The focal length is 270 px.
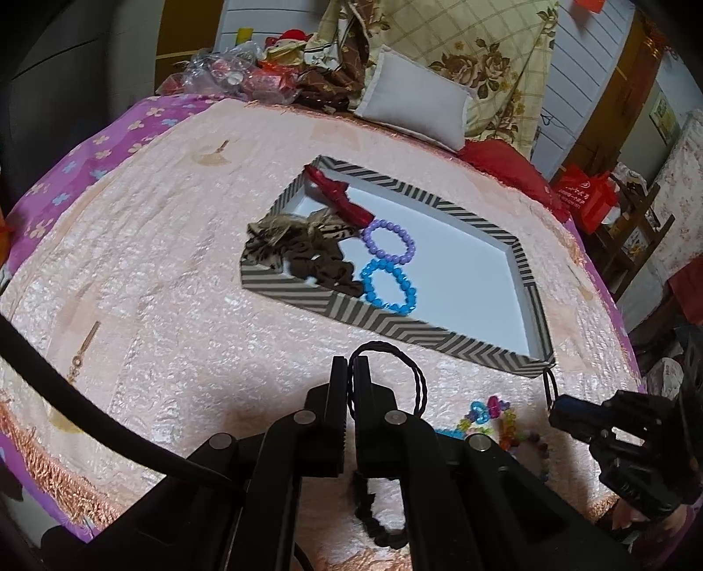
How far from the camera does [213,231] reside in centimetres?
25.5

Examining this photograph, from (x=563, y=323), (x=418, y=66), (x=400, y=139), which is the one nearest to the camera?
(x=563, y=323)

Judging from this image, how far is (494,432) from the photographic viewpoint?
0.203 meters

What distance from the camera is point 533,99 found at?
672 mm

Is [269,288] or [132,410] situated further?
[269,288]

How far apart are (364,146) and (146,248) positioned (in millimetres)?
454

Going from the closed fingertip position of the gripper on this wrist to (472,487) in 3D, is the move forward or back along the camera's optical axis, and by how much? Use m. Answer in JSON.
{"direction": "back", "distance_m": 0.078}

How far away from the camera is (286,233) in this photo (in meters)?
0.223

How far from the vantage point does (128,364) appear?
15.2cm

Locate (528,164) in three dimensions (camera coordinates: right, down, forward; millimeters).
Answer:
(601, -444, 694)

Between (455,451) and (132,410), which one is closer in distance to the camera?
(455,451)

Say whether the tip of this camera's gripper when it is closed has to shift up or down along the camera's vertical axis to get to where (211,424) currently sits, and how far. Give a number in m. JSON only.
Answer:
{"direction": "down", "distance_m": 0.054}

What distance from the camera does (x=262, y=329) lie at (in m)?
0.208

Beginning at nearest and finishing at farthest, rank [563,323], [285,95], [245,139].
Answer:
[563,323]
[245,139]
[285,95]

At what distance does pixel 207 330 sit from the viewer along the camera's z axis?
0.632ft

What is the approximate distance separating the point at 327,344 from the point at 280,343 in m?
0.038

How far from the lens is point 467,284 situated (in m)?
0.311

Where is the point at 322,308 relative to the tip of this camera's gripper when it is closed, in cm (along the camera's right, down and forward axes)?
(-2.4, -2.4, 9.1)

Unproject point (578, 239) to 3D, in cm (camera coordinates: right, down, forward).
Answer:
(75.2, -18.4, 64.7)

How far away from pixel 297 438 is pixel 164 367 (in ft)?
0.519

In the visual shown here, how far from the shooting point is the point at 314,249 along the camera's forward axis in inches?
9.93

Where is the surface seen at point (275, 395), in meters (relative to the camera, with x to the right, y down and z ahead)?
(-0.055, 0.073, 0.180)

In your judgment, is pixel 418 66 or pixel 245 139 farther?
pixel 418 66

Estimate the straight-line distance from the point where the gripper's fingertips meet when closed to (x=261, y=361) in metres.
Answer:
0.093

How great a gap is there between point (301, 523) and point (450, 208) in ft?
1.320

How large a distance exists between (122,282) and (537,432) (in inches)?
17.61

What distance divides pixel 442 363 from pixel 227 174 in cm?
36.0
